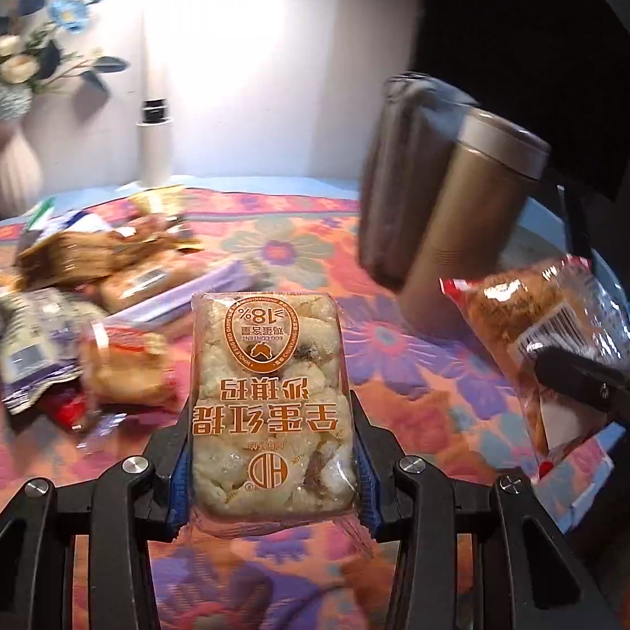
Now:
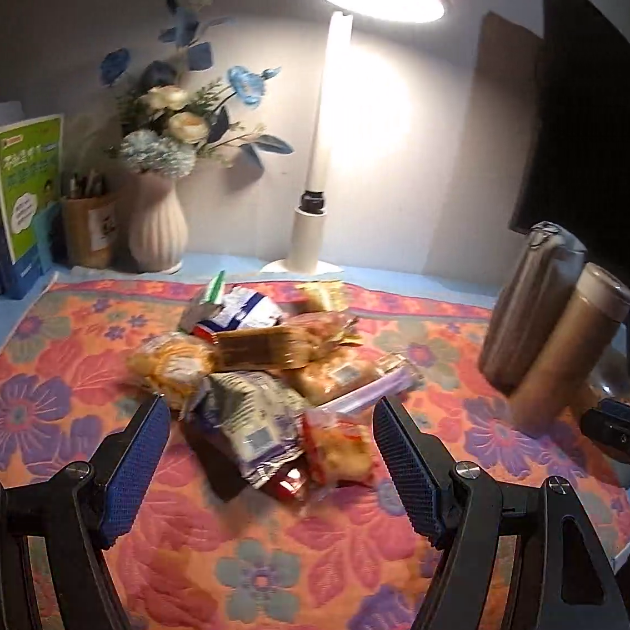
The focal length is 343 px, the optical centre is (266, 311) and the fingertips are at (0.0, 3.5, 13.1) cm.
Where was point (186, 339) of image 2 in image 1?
[3, 270]
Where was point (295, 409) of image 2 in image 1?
[81, 323]
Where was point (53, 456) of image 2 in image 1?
out of view
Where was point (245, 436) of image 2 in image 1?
[10, 356]
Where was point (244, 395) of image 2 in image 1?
[14, 312]
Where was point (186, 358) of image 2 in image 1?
out of view
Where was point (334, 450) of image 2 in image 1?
[108, 365]
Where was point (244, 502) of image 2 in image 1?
[33, 435]
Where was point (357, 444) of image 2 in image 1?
[145, 358]
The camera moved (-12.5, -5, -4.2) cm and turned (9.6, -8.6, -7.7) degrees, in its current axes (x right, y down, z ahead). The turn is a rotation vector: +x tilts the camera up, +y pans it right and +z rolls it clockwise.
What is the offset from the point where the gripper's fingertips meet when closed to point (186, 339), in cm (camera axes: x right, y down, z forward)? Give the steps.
In image 1: (3, 270)
Lens distortion: too large to triangulate
Estimated depth ≈ 32.4 cm
Right of the camera ≈ -7.7 cm
Down from the camera ≈ 2.7 cm
Offset = (right, down, depth) − fingertips = (-7.7, 2.7, 32.4) − (0.0, 3.5, 13.1) = (-7.7, -0.8, 19.3) cm
Would the fingertips close on that exact spot? no
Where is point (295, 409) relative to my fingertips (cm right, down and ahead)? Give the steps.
In image 1: (81, 323)
Lens distortion: too large to triangulate
Estimated depth ≈ 27.6 cm
Right of the camera ≈ 2.4 cm
Down from the camera ≈ 8.2 cm
Offset = (right, down, depth) − fingertips = (2.4, 8.2, 27.6) − (0.0, 3.5, 13.1) = (2.4, 4.7, 14.5) cm
Would the fingertips close on that exact spot? no
